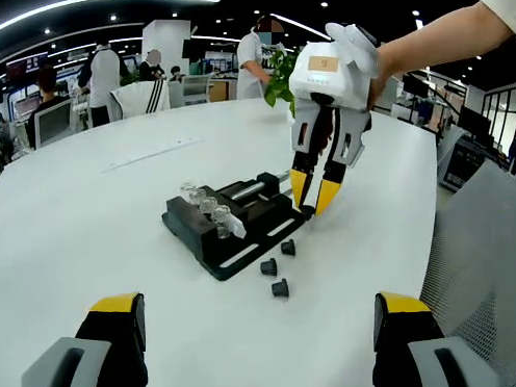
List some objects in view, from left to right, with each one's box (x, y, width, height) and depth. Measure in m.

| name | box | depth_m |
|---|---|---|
| white jacket | [78, 46, 51, 62] | 1.396 |
| gray mesh office chair | [169, 81, 16, 28] | 1.066 |
| gray mesh office chair | [182, 74, 29, 31] | 2.603 |
| black computer monitor | [182, 38, 27, 24] | 3.047 |
| green potted plant | [264, 50, 35, 67] | 0.699 |
| black computer monitor | [403, 74, 27, 24] | 3.358 |

